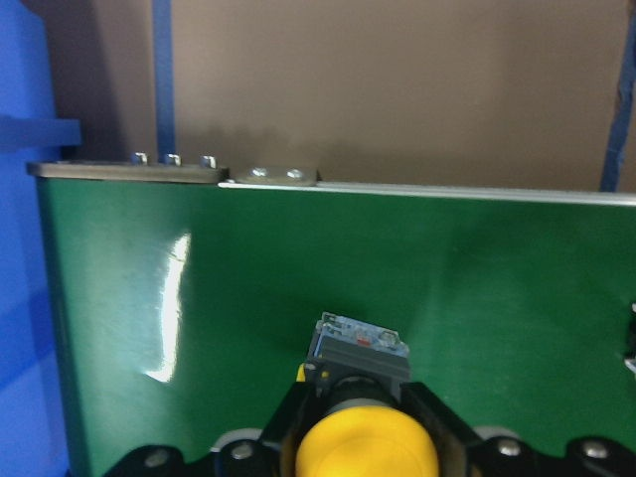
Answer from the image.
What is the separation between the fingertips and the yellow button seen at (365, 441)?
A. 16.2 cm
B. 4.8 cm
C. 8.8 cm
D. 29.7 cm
B.
